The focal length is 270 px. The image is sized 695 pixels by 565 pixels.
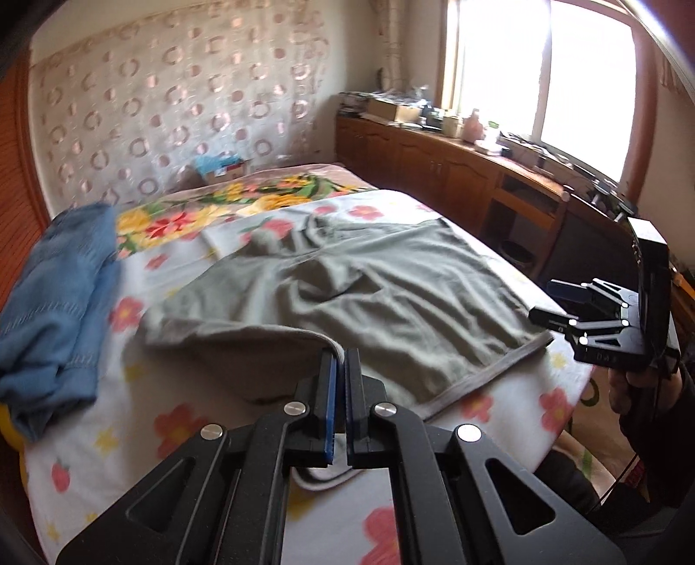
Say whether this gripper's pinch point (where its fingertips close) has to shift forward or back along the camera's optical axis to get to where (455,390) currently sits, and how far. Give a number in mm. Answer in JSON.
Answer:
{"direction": "forward", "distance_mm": 58}

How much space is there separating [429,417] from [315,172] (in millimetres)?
1331

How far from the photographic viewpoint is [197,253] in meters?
0.313

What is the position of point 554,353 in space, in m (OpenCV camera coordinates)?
(0.231, 0.064, 0.221)

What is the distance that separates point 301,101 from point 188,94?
2.713 ft

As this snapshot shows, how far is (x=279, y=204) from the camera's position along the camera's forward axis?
3.224 ft

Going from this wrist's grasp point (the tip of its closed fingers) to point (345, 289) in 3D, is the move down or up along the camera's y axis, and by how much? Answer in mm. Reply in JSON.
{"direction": "up", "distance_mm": 39}

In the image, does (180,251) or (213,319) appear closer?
(213,319)

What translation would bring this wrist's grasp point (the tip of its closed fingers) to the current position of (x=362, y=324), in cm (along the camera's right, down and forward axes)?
(1.8, -0.8, 10.3)

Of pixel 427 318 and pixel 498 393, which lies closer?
pixel 498 393

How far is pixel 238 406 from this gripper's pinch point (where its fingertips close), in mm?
102

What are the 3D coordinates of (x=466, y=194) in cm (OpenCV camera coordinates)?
(64.9, -51.9, 123.6)

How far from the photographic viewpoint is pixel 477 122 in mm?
1187

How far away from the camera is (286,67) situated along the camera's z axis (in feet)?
4.466

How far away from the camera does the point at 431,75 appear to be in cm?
135.5

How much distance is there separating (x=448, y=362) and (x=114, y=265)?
40.8 cm

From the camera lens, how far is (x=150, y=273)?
0.923 ft

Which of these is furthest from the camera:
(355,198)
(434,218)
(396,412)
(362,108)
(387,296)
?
(362,108)

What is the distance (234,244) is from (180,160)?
1.693 meters

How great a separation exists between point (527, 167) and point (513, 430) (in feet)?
5.001

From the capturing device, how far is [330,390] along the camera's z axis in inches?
3.28

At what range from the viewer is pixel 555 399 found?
7.15 inches

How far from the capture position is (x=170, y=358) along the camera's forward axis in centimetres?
19.9

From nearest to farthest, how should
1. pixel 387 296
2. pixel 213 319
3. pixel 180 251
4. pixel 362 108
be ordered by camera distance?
pixel 213 319 → pixel 387 296 → pixel 180 251 → pixel 362 108

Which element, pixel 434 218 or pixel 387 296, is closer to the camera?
pixel 387 296

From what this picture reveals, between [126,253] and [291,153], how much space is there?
151.0 cm

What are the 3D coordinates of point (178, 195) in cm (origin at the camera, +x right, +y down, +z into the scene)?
(-78.5, -46.9, 105.5)
